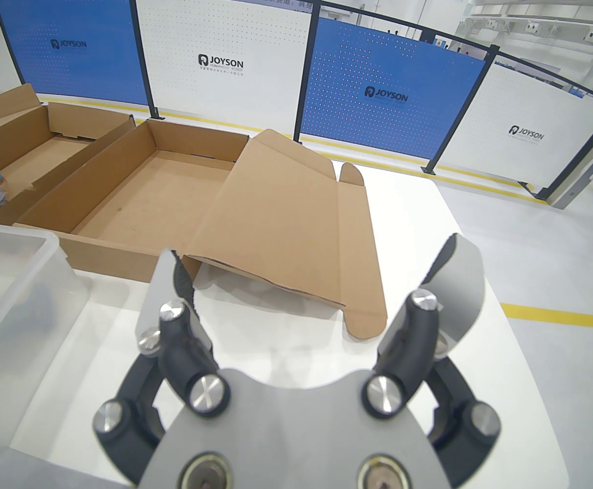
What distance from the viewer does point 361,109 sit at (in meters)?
2.110

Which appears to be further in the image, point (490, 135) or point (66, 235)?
point (490, 135)

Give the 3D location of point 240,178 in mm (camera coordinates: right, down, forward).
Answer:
(-88, -105, 368)

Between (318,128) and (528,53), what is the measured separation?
2458 mm

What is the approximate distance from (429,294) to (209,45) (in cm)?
260.5

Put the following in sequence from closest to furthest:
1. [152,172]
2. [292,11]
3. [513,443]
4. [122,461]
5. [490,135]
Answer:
[122,461] → [513,443] → [152,172] → [292,11] → [490,135]

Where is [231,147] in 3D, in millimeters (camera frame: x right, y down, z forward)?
(-136, -203, 480)

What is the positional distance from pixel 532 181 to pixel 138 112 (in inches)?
168.34

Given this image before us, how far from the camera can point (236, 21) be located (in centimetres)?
173.3

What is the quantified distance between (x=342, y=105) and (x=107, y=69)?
7.490 feet

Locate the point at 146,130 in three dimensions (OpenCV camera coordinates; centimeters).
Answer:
(-30.4, -23.1, 45.5)

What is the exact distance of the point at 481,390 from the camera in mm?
267

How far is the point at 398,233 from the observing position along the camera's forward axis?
433mm

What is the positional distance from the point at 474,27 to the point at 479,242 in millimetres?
2547

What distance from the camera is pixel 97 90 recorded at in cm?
220.7

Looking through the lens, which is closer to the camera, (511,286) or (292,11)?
(511,286)

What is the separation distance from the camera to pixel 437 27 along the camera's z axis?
2220mm

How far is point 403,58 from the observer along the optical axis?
5.825ft

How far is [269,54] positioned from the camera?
1.881 m

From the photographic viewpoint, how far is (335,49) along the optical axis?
1.800 m

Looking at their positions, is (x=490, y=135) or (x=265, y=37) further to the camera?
(x=490, y=135)

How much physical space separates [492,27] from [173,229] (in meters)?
3.876

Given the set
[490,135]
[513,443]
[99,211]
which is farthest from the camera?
[490,135]
